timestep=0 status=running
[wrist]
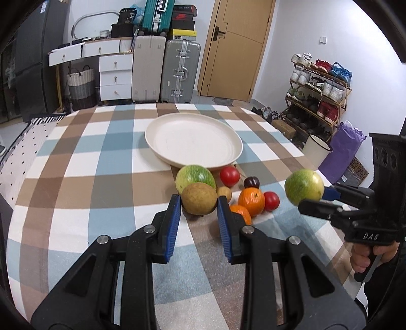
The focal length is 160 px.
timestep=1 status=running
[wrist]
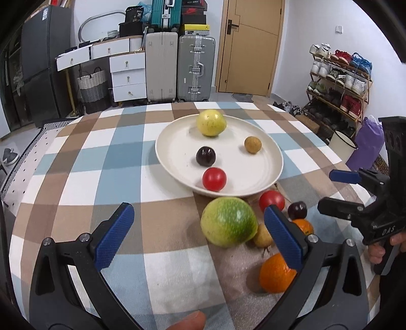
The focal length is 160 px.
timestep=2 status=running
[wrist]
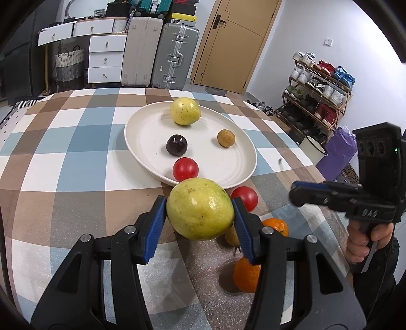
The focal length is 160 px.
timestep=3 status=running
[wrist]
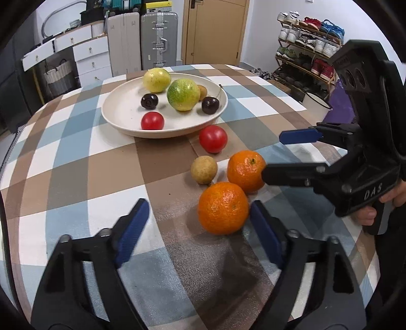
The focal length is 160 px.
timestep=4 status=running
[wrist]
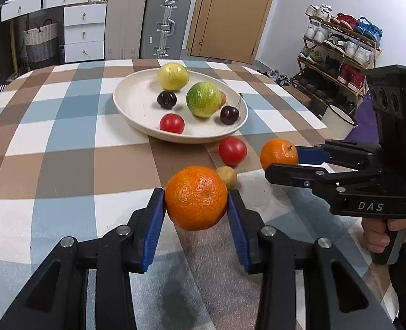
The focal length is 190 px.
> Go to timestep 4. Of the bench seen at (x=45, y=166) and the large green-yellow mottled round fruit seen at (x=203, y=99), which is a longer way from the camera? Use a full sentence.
In terms of distance to the camera, between the bench seen at (x=45, y=166) and the large green-yellow mottled round fruit seen at (x=203, y=99) the larger belongs to the large green-yellow mottled round fruit.
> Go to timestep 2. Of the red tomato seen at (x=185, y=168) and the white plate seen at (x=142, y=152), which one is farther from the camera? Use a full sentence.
In terms of distance to the camera, between the white plate seen at (x=142, y=152) and the red tomato seen at (x=185, y=168) the larger belongs to the white plate.
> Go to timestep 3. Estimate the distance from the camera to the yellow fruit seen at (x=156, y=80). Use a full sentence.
The camera is separated from the yellow fruit seen at (x=156, y=80) by 0.237 m.
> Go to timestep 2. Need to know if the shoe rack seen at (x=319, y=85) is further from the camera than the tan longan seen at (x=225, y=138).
yes
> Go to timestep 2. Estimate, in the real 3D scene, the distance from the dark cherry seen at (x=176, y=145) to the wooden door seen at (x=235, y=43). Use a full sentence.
The distance separating the dark cherry seen at (x=176, y=145) and the wooden door seen at (x=235, y=43) is roughly 2.162 m.
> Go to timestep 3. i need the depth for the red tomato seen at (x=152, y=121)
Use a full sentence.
Seen from the camera, the red tomato seen at (x=152, y=121) lies at a depth of 0.170 m.
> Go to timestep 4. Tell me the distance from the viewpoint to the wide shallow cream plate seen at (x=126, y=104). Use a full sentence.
The distance from the camera to the wide shallow cream plate seen at (x=126, y=104) is 0.248 m.
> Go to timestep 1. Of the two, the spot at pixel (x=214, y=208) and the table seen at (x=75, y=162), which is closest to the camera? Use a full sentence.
For the spot at pixel (x=214, y=208) versus the table seen at (x=75, y=162), closer to the camera is the spot at pixel (x=214, y=208).
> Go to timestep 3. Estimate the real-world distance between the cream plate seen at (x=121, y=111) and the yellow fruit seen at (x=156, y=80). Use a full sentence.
The distance from the cream plate seen at (x=121, y=111) to the yellow fruit seen at (x=156, y=80) is 0.079 m.
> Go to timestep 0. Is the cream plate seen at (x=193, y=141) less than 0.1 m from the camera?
no
